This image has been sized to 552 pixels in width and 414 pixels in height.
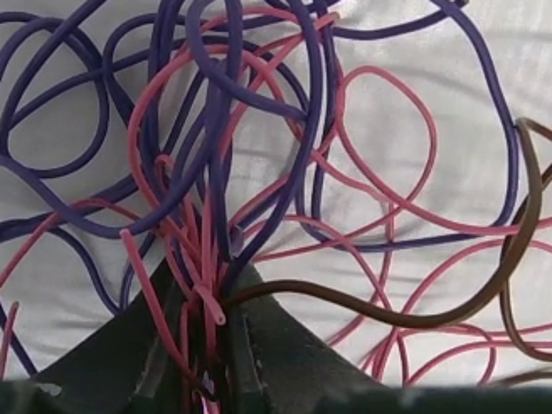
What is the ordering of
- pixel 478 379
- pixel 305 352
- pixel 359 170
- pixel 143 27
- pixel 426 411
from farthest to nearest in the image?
1. pixel 478 379
2. pixel 359 170
3. pixel 143 27
4. pixel 305 352
5. pixel 426 411

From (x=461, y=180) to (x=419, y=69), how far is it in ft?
0.10

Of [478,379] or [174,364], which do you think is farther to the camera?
[478,379]

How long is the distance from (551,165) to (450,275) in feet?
0.12

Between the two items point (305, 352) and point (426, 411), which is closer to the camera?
point (426, 411)

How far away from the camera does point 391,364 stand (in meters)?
0.18

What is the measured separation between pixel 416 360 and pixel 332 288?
1.40 inches

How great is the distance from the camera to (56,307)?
150 millimetres

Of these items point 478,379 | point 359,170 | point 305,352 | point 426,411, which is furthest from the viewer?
point 478,379

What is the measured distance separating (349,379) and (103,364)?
0.03 m

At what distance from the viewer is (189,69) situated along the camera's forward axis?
0.13 meters

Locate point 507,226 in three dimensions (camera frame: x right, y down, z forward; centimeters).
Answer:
(5.3, 0.5, 15.8)

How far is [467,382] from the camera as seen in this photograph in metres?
0.19

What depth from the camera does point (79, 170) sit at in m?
0.14

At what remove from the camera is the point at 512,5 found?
13.9 centimetres

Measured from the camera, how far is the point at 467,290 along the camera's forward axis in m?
0.17

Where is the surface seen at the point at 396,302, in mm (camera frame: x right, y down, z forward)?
(29, 24, 169)

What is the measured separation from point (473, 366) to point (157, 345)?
0.12 m

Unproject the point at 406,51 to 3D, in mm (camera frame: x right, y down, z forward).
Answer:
(26, -32, 139)

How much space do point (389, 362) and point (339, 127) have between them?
7.0 cm

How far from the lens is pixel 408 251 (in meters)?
0.16

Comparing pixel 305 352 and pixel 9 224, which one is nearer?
pixel 305 352

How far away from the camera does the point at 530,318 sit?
179 mm
